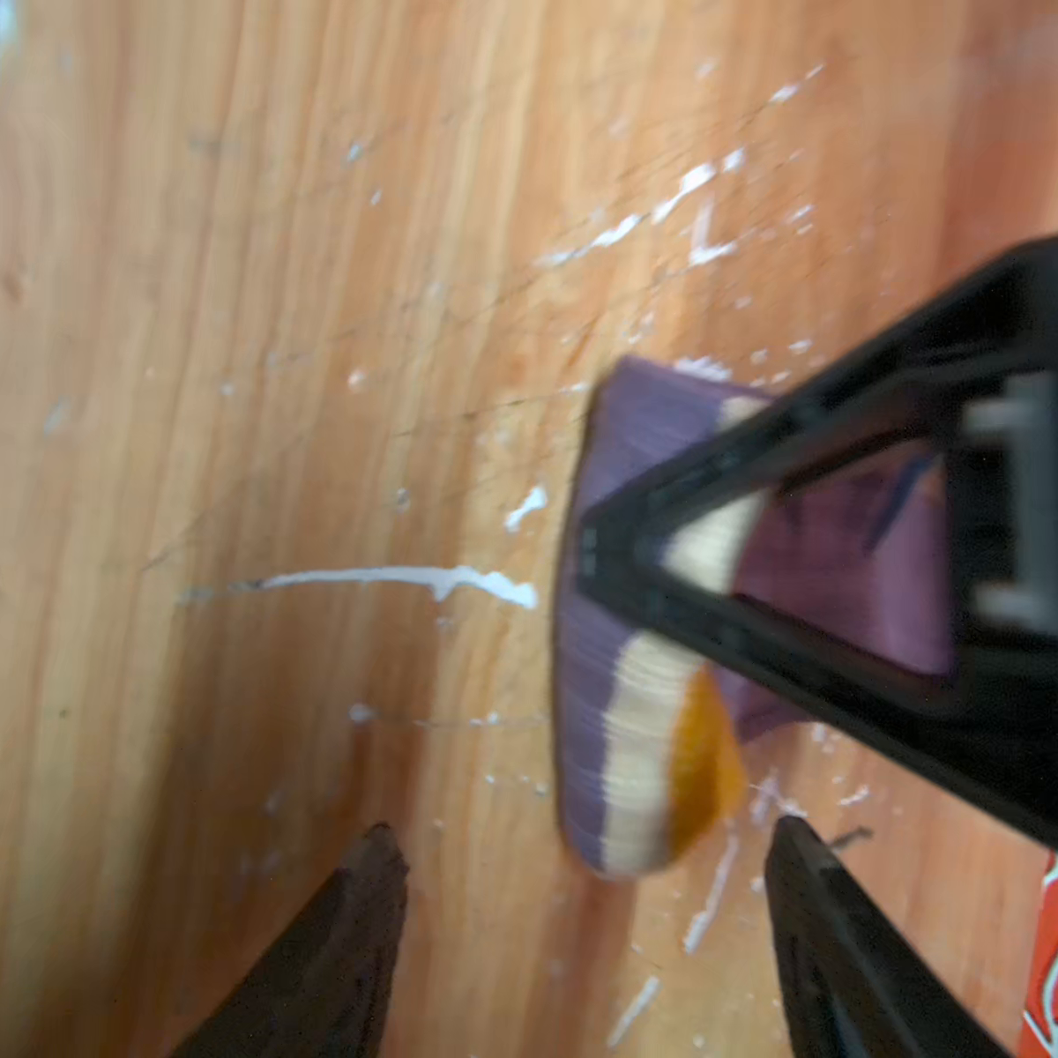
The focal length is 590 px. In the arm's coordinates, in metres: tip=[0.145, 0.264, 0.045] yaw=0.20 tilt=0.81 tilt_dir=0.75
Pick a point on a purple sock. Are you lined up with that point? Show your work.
Purple sock: at (592, 706)
Where the gripper would land if it went straight down: (484, 780)
Error right in the picture ~ 0.014 m
Error up in the picture ~ 0.014 m
Picture right, in the arm's axes = (cos(yaw), sin(yaw)) = (cos(0.20), sin(0.20)) = (0.980, 0.199)
Picture up, in the arm's axes = (-sin(yaw), cos(yaw)) = (-0.199, 0.980)
Move = error right * picture right + error up * picture up = 0.014 * (0.980, 0.199) + 0.014 * (-0.199, 0.980) = (0.011, 0.017) m
Goal = tip + move = (0.145, 0.264) + (0.011, 0.017) = (0.156, 0.281) m
Distance to move = sqrt(0.011**2 + 0.017**2) = 0.02025 m
Lined up (within 0.02 m)? 0.02025 >= 0.02, so no
